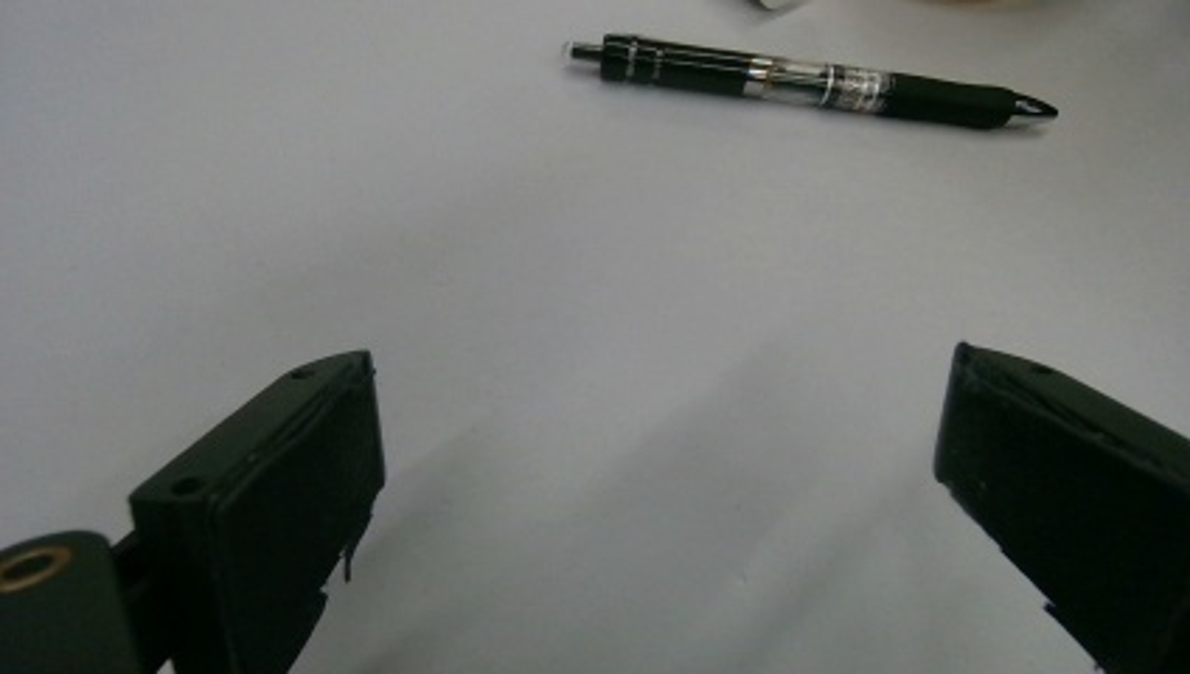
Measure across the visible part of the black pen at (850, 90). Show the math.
Real span ≈ 14.8 cm
Opposite edges: (567, 50), (1048, 118)
Span in the image = sqrt((1048 - 567)^2 + (118 - 50)^2) = 486 px
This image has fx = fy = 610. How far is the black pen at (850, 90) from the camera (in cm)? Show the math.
Depth = focal length * real span / span in the image = 610 * 14.8 / 486 = 18.6 cm
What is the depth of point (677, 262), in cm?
15.1
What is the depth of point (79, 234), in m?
0.139
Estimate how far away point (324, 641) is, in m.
0.102
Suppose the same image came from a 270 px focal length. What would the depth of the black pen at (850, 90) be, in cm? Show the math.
Depth = focal length * real span / span in the image = 270 * 14.8 / 486 = 8.2 cm
